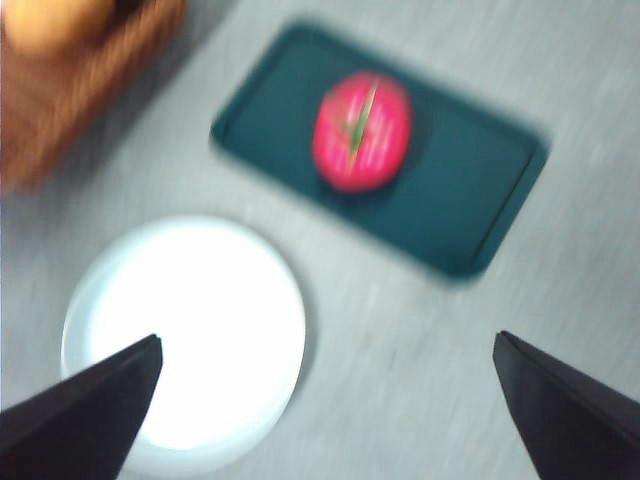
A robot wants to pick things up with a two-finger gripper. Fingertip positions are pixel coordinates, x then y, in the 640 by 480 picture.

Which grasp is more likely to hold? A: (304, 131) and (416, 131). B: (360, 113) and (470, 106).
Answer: A

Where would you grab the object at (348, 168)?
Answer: [[303, 139], [418, 149]]

